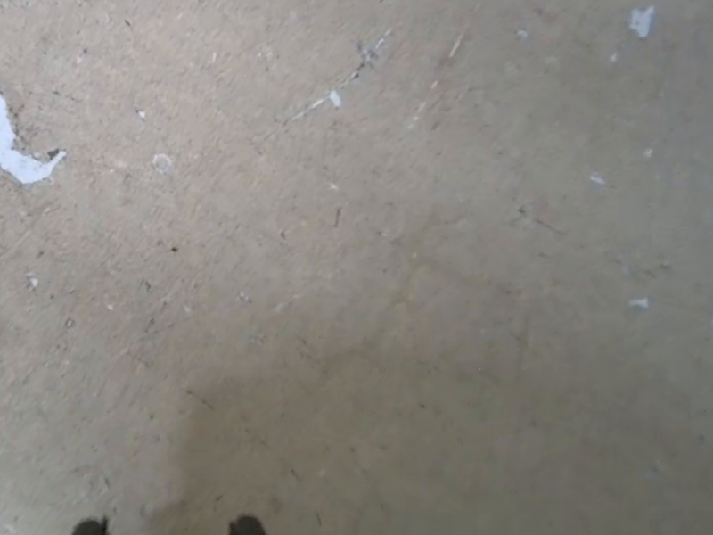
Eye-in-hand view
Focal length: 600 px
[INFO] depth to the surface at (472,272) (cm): 15.1
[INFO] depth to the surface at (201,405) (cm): 12.9
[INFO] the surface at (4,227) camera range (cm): 12.2
